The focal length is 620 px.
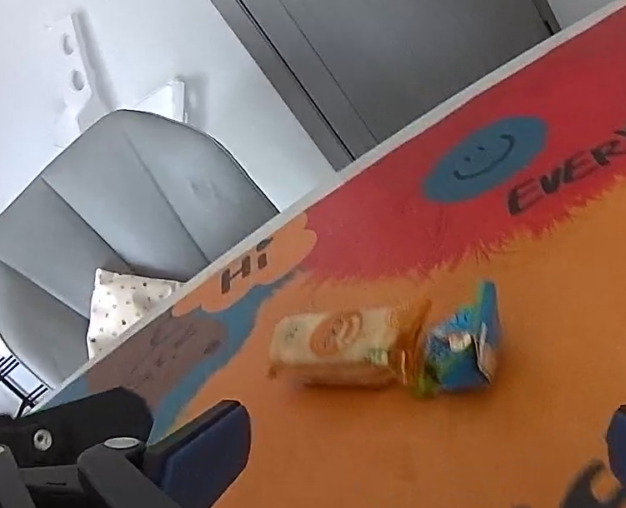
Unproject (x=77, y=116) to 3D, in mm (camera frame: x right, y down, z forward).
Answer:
(-735, -415, 1789)

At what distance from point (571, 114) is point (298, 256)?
225 mm

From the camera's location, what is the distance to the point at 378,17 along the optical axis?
1818mm

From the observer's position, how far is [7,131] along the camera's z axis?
1.892m

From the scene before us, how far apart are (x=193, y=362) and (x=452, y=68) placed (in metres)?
1.681

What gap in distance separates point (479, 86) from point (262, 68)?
1.456m

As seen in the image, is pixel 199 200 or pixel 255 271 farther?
pixel 199 200

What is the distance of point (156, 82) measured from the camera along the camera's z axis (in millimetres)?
1865

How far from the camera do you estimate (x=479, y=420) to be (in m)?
0.245

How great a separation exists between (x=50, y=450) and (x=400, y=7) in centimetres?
187.2

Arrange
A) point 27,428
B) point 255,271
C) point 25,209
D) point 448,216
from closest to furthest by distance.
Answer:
point 27,428
point 448,216
point 255,271
point 25,209

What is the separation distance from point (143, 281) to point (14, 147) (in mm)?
1285

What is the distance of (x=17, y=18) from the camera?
5.681 ft

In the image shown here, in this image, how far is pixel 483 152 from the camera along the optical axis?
0.417 meters

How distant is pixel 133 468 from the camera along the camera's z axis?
8.7 cm

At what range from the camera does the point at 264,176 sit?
2.033m

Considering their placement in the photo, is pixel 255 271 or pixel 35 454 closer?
pixel 35 454

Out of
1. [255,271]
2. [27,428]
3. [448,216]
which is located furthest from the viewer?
[255,271]

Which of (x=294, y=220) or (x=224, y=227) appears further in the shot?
(x=224, y=227)

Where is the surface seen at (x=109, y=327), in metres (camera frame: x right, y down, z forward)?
(-0.312, 0.109, 0.909)

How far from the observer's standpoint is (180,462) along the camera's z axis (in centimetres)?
11.4

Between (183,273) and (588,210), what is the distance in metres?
0.802

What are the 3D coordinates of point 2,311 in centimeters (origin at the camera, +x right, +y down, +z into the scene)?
(-47.9, 8.3, 86.4)
